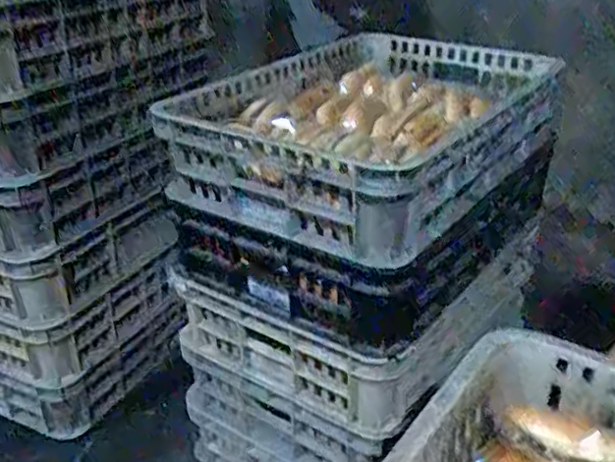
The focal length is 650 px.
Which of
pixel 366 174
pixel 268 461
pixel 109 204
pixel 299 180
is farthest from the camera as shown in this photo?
pixel 109 204

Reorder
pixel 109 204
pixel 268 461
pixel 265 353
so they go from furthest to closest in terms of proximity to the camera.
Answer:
pixel 109 204 > pixel 268 461 > pixel 265 353

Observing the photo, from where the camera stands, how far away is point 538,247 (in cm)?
120.6

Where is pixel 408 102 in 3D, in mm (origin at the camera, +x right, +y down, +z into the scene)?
(167, -213, 1078)

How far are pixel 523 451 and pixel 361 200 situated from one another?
31.2cm

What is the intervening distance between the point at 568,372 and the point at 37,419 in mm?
1022

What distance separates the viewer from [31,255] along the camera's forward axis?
111.4 centimetres

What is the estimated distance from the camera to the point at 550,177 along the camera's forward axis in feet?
3.72

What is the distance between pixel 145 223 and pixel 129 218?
6.1 centimetres

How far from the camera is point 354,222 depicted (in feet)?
2.53

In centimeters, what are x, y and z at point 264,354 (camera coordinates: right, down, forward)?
(-6.5, 18.8, 99.0)

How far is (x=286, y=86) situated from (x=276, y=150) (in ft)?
1.18

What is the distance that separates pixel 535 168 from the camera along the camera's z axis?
106.9 centimetres

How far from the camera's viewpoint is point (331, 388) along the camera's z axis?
0.93 meters

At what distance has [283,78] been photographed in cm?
109.8

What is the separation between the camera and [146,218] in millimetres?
1175

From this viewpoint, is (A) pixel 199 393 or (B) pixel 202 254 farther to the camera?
(A) pixel 199 393

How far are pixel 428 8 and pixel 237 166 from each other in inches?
22.65

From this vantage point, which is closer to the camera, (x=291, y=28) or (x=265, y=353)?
(x=265, y=353)

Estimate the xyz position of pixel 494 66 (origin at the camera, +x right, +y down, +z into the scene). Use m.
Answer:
(0.328, -0.289, 1.140)

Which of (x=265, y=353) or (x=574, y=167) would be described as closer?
(x=265, y=353)

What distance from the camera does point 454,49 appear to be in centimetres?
123.4

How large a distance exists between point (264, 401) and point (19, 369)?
0.51 m
